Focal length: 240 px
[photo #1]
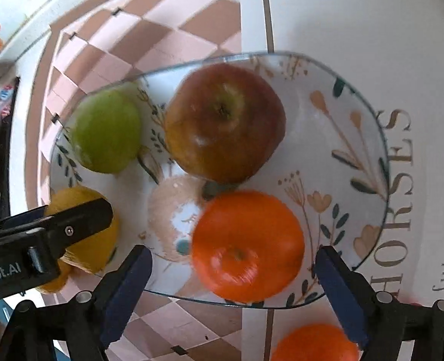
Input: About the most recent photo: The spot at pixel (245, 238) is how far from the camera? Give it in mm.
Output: 106 millimeters.
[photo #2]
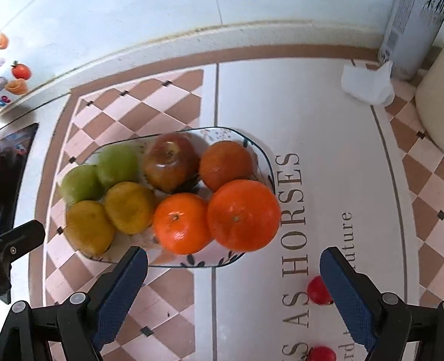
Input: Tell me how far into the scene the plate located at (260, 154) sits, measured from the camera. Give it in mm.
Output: 250 millimeters.
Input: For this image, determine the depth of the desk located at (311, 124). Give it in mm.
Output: 284 millimeters.
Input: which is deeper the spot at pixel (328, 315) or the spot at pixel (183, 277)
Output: The spot at pixel (183, 277).
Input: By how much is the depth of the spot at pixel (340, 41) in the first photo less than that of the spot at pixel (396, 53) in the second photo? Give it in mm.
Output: 111 millimeters.
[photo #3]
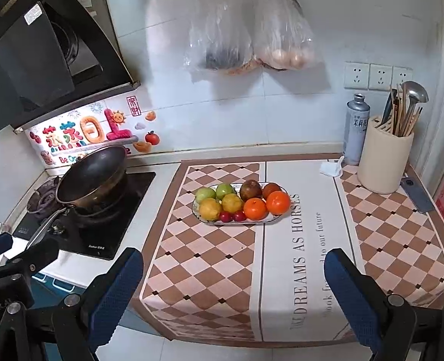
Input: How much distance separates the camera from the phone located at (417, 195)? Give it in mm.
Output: 555 millimeters.
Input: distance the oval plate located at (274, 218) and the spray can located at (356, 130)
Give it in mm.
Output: 393 millimeters.
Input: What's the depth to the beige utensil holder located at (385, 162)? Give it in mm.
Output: 541 millimeters.
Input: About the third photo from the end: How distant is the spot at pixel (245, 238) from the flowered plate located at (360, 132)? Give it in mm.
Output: 89 millimeters.
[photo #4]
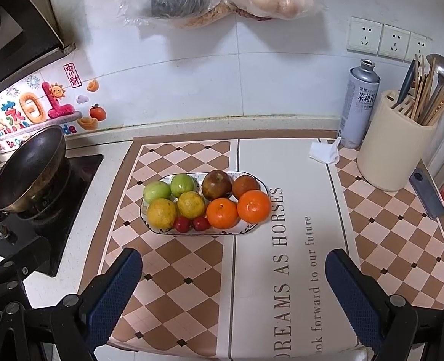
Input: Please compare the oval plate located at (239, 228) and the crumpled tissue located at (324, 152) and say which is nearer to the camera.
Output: The oval plate.
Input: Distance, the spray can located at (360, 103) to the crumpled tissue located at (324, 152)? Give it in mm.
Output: 162 millimeters.
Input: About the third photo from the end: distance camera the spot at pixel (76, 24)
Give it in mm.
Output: 279 millimeters.
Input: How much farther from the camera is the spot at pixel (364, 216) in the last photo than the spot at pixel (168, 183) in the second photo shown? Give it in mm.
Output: 208 millimeters.
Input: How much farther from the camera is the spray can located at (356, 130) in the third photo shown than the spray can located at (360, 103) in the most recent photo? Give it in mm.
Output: 178 millimeters.
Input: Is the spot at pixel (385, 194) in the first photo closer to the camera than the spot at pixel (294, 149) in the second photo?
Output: Yes.
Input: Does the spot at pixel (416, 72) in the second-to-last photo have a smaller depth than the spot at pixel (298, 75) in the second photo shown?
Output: No.
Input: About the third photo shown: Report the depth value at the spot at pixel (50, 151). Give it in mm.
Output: 1014 millimeters.
